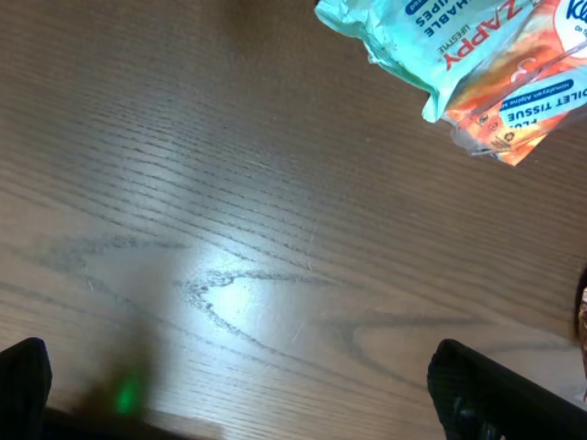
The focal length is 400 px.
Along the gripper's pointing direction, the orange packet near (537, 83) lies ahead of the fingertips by 12.4 centimeters.
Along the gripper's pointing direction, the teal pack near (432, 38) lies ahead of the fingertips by 11.9 centimeters.
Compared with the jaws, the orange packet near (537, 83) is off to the right.
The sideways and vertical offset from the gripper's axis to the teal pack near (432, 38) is 8.5 centimeters right and 6.8 centimeters up.
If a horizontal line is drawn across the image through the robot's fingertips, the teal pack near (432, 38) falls above it.
